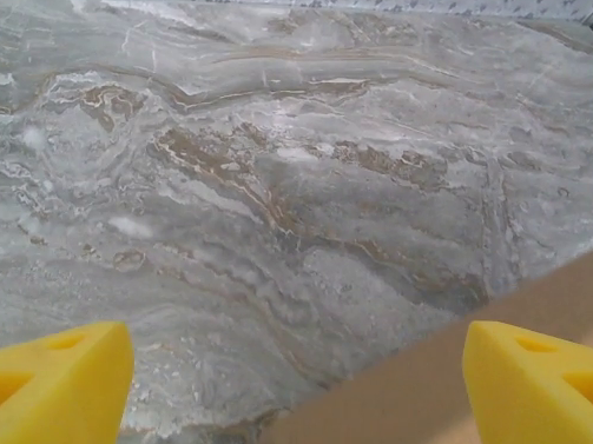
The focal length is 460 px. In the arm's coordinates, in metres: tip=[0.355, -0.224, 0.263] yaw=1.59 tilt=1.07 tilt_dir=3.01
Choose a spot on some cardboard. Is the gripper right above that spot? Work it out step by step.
Cardboard: pixel (404, 408)
Spot straight below the gripper: (192, 442)
Error right in the picture ≈ 0.061 m
Error up in the picture ≈ 0.001 m
Picture right, in the arm's axes = (cos(yaw), sin(yaw)) = (cos(1.59), sin(1.59)) = (-0.019, 1.000)
Picture up, in the arm's axes = (-sin(yaw), cos(yaw)) = (-1.000, -0.019)
Move = error right × picture right + error up × picture up = 0.061 × (-0.019, 1.000) + 0.001 × (-1.000, -0.019) = (-0.002, 0.061) m
Target = tip + move = (0.355, -0.224) + (-0.002, 0.061) = (0.353, -0.163) m
Distance to move = √((-0.002)² + 0.061²) = 0.061 m
Lined up (within 0.02 m)? 0.061 ≥ 0.02, so no
